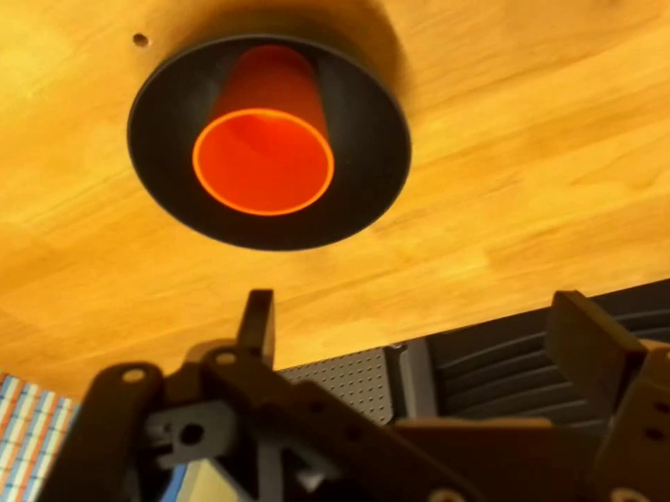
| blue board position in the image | No blue board visible |
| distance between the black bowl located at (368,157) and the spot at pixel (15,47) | 0.24 m |
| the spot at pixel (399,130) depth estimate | 0.31 m |
